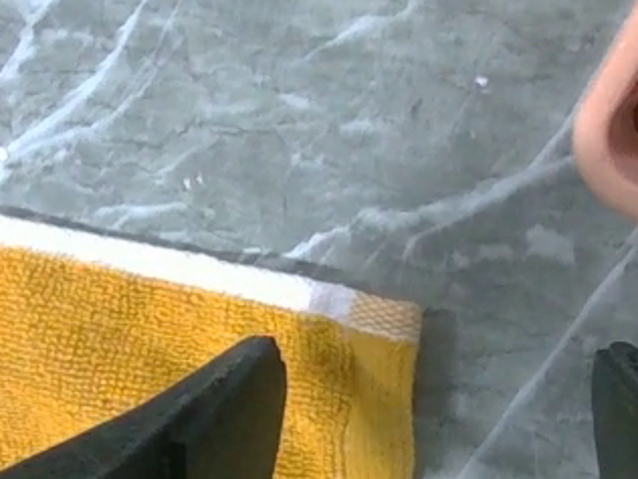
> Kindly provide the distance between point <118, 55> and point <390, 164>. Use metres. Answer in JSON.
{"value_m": 0.056}
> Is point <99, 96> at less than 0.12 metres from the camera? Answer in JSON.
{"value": false}
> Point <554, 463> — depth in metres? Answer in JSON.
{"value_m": 0.152}
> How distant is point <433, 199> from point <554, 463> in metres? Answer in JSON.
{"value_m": 0.052}
